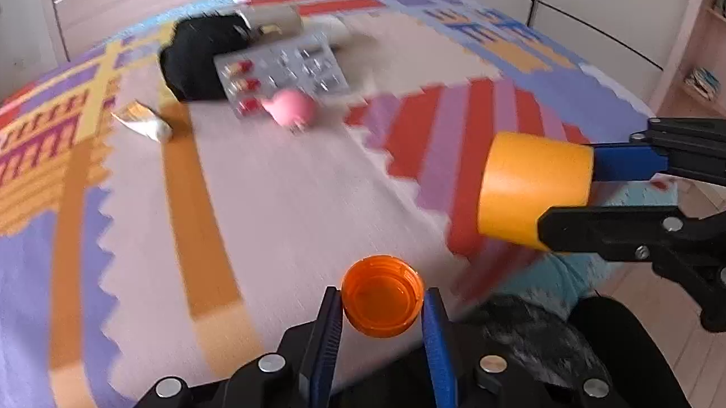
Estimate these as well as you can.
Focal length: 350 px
Q1. Which has more distance from the camera: the patterned bedspread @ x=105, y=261 or the black bag @ x=198, y=37?
A1. The black bag

Q2. How far back from the lens is the orange cap @ x=379, y=289? A rough figure will do.
A2. Approximately 13 cm

Q3. will need to grip the pink ball, how wide is it
A rough figure will do.
A3. Approximately 3 cm

